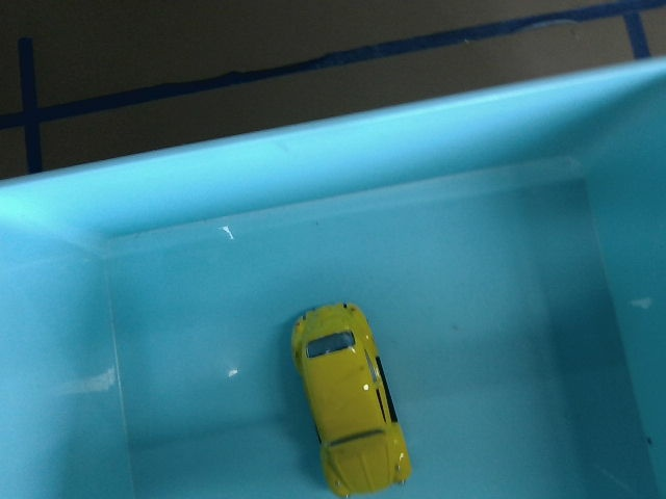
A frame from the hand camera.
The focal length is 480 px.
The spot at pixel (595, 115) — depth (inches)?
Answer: about 9.6 inches
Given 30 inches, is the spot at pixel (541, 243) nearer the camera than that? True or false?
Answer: true
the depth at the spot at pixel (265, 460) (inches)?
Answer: about 11.2 inches
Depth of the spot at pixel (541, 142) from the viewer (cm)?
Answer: about 27.0 centimeters
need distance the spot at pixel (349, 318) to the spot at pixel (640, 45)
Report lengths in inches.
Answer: about 9.9 inches
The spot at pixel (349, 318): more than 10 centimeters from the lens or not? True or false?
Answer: true
